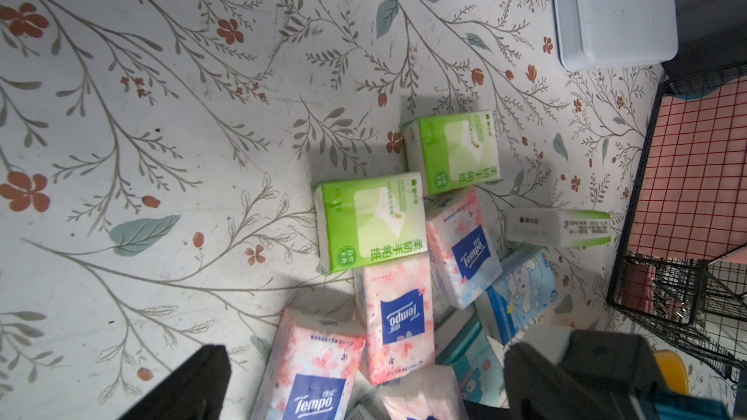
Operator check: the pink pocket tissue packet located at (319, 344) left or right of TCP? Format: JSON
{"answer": "left"}
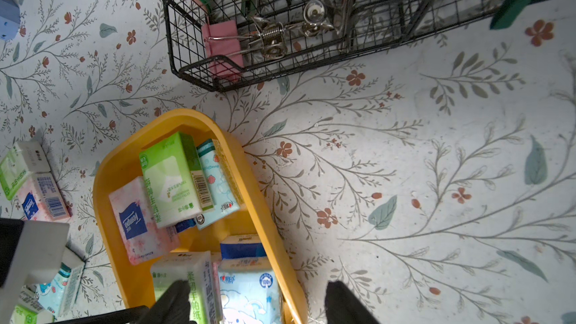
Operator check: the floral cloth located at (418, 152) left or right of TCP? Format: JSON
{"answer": "right"}
